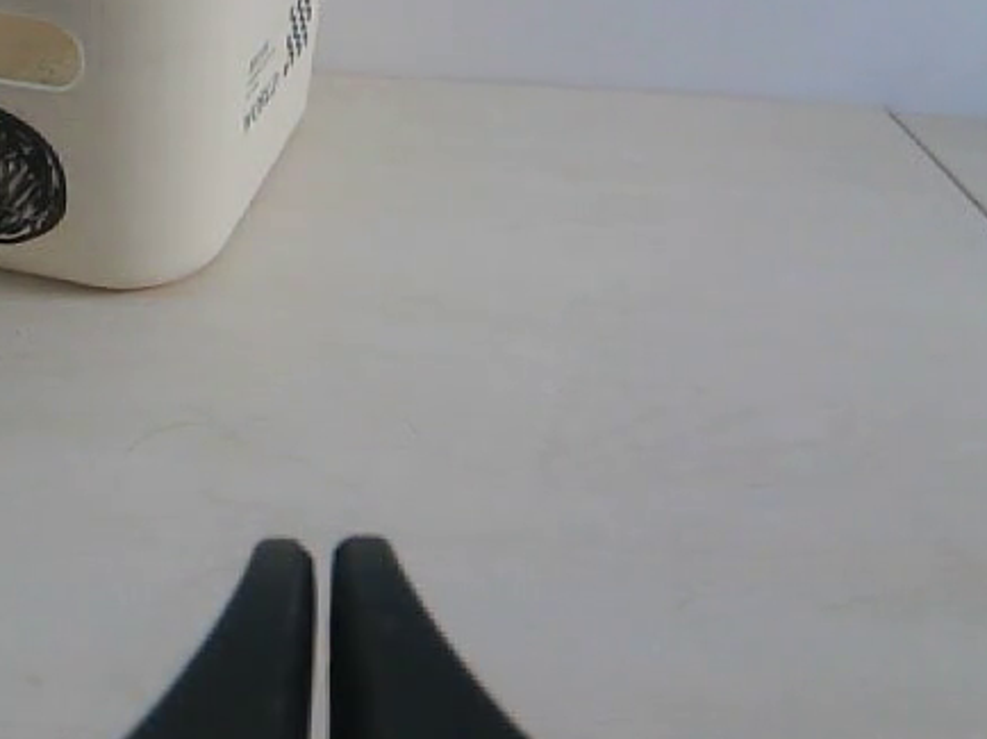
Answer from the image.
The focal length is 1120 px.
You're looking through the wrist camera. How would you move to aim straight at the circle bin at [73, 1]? 3.4 in left; 1.6 in up
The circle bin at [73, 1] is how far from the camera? approx. 14.9 in
